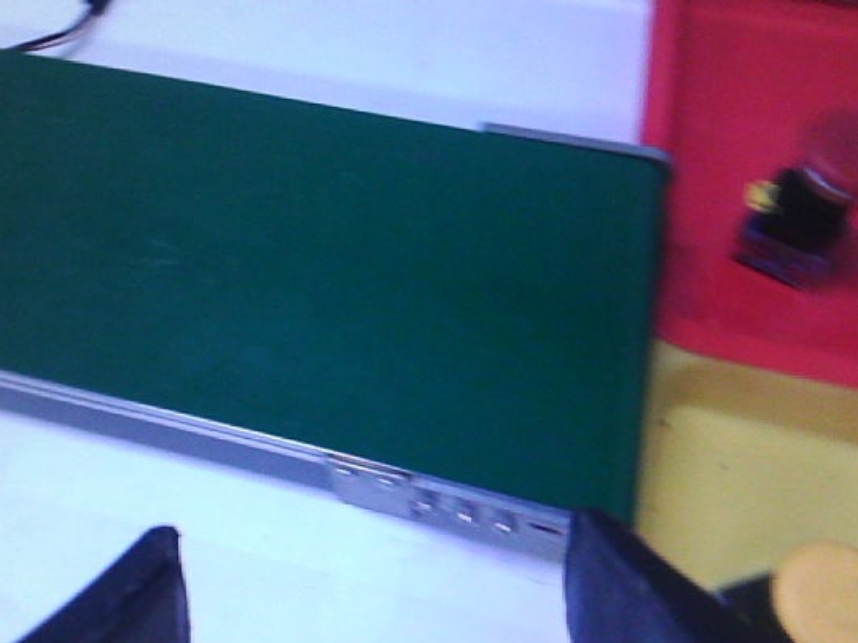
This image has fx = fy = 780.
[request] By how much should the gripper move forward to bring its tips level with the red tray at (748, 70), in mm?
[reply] 347
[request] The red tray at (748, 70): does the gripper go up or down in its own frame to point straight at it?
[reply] up
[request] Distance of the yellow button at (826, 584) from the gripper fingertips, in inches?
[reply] 7.8
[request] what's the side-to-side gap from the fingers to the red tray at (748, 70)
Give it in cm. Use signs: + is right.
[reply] 19.5
